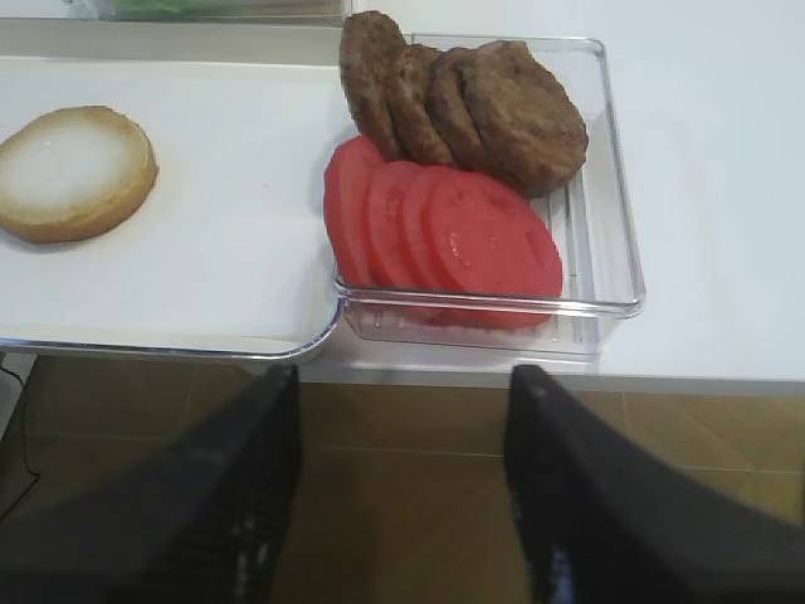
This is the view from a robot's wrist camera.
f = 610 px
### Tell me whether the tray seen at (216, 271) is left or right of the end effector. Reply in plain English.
To center on the tray seen at (216, 271), the arm must translate left.

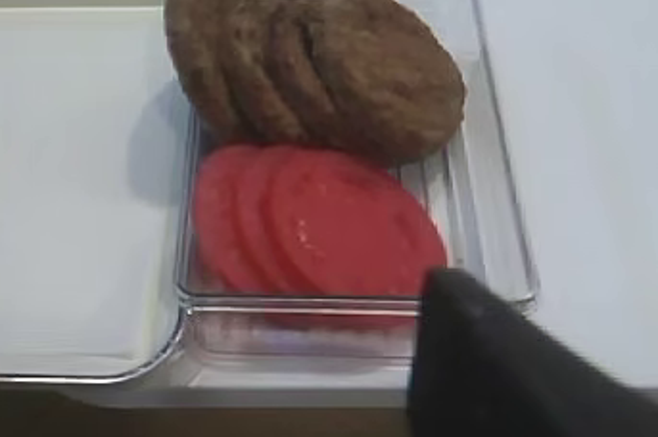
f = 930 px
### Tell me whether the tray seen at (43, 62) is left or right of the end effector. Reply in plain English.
To center on the tray seen at (43, 62), the arm must translate left.

